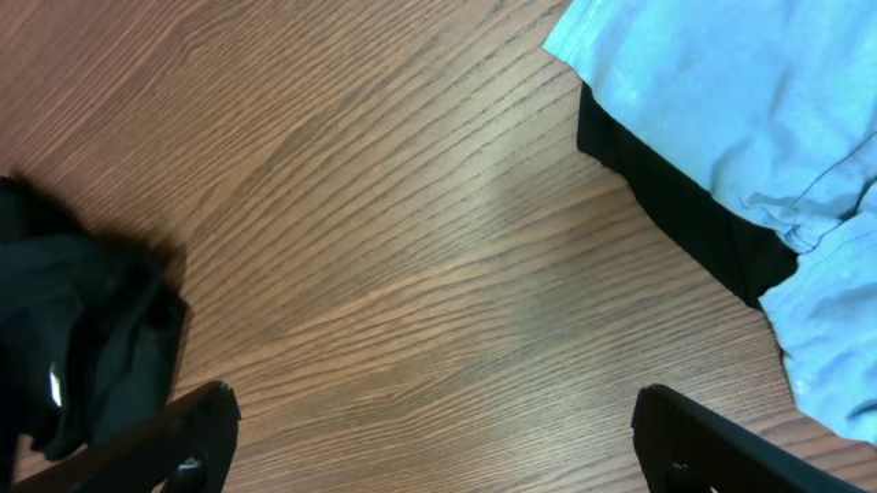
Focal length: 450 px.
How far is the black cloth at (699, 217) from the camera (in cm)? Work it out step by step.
True size ≈ 13.2 cm
Edge pixels: (578, 118), (778, 282)
Apparent size = √((778 − 578)² + (282 − 118)²) = 259 px
Distance from the camera = focal length × true size ÷ apparent size = 450 × 13.2 ÷ 259 = 22.9 cm
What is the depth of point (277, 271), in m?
0.323
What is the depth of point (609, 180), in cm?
24.7
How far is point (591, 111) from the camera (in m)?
0.235
